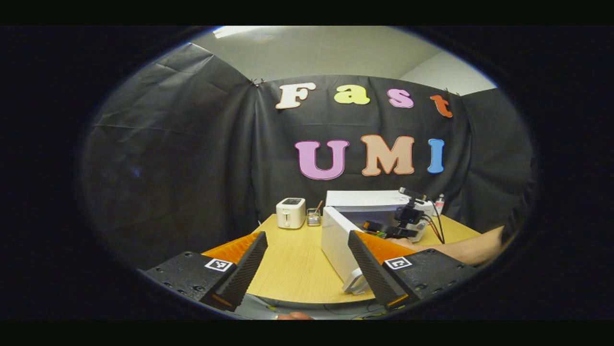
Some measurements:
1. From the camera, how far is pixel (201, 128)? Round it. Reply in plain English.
Depth: 58 cm.
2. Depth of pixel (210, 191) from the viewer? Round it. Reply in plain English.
I'd say 66 cm.
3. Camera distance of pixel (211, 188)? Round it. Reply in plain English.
66 cm from the camera.
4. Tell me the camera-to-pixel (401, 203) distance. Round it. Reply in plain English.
Approximately 48 cm.
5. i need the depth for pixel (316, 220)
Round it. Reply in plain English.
Its depth is about 81 cm.
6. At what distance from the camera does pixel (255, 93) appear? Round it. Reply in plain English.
93 cm from the camera.
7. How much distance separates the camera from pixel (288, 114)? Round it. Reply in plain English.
92 cm from the camera.
